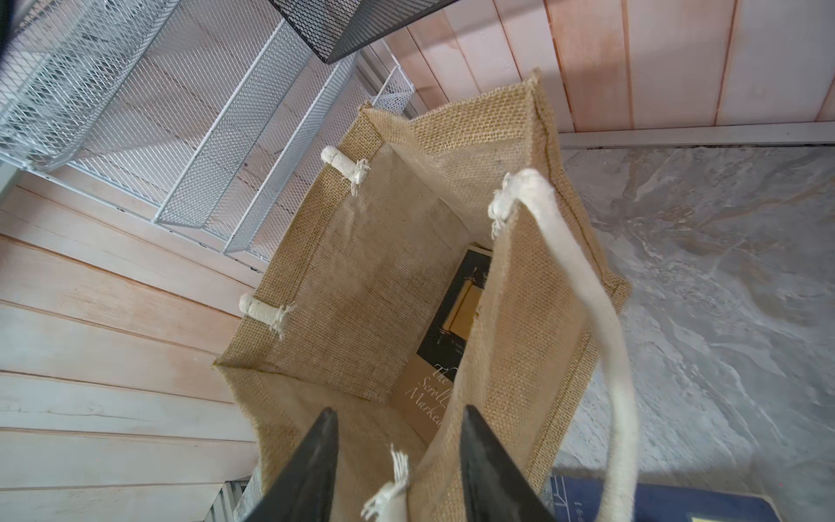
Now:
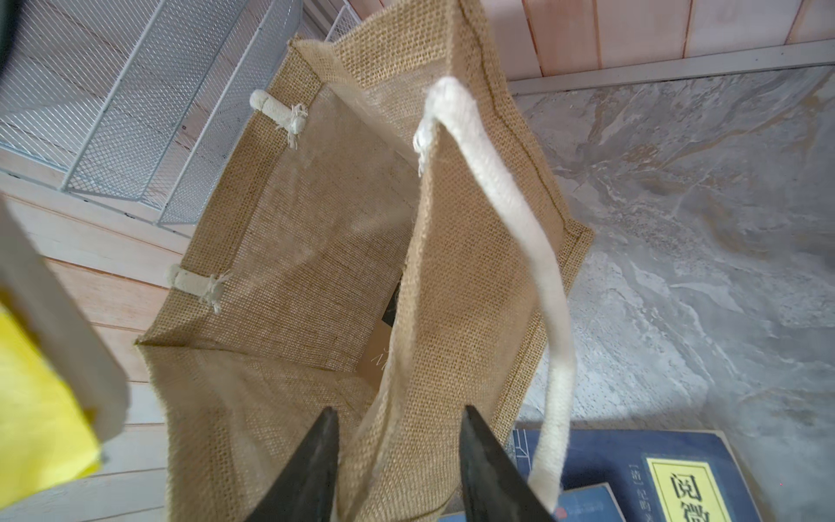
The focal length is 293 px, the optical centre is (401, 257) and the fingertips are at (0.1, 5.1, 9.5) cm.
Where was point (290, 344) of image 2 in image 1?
[335, 372]
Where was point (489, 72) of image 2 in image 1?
[550, 152]
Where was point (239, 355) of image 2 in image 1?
[293, 379]
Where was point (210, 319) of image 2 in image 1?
[274, 345]
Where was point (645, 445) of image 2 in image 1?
[690, 504]
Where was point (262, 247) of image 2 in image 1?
[320, 281]
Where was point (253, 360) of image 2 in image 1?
[305, 385]
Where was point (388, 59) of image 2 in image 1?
[457, 134]
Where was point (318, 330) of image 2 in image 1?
[360, 360]
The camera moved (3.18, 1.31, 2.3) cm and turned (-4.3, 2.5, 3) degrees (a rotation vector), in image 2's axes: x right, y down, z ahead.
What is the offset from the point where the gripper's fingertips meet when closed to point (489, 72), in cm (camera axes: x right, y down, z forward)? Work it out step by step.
In image 1: (550, 152)
Lens distortion: small, but non-square pixels can throw off triangulation
Depth ≈ 11.1 cm
Right of the camera ≈ 3.4 cm
Down from the camera ≈ -6.6 cm
Offset = (right, down, depth) - fingertips = (3.4, -6.6, 11.1) - (0.1, 5.1, 9.5) = (3.3, -11.7, 1.6) cm
Would closing now pinch that exact spot? no
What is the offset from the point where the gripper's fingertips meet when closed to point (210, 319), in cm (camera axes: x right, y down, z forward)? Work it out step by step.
In image 1: (274, 345)
Lens distortion: small
Corrected for the turn = (274, 345) rotated by (4.3, -2.5, -3) degrees = (266, 330)
Disparity in x = 266 - 210 = 56 px
Pixels from centre = 266 - 401 = -135 px
Depth = (focal length · move right - pixels from centre · move ahead) / disparity = (293 · 3.18 - (-135) · 2.3) / 56 = (931.74 - (-310.5)) / 56 = 1242.24 / 56 = 22.2 cm
Right of the camera ≈ -14.5 cm
Down from the camera ≈ 4.4 cm
Offset = (right, down, depth) - fingertips = (-14.5, 4.4, 22.2) - (0.1, 5.1, 9.5) = (-14.6, -0.7, 12.7) cm
Would closing now pinch that exact spot? no
